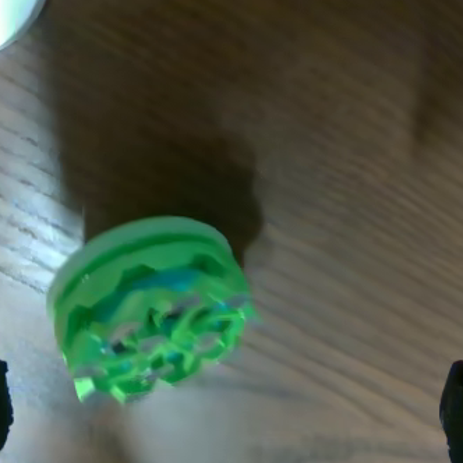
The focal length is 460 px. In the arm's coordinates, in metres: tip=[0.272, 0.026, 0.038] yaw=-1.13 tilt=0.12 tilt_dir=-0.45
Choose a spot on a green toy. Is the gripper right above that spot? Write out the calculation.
Green toy: pixel (149, 303)
Going straight down, the gripper lands at: (209, 330)
Offset right in the picture ≈ -0.014 m
Offset up in the picture ≈ 0.015 m
Picture right, in the arm's axes = (cos(yaw), sin(yaw)) = (cos(-1.13), sin(-1.13)) = (0.427, -0.904)
Picture up, in the arm's axes = (-sin(yaw), cos(yaw)) = (0.904, 0.427)
Move = offset right × picture right + offset up × picture up = -0.014 × (0.427, -0.904) + 0.015 × (0.904, 0.427) = (0.008, 0.019) m
New position = tip + move = (0.272, 0.026) + (0.008, 0.019) = (0.280, 0.045) m
Distance to move = √(0.008² + 0.019²) = 0.021 m
Lined up (within 0.02 m)? 0.021 ≥ 0.02, so no
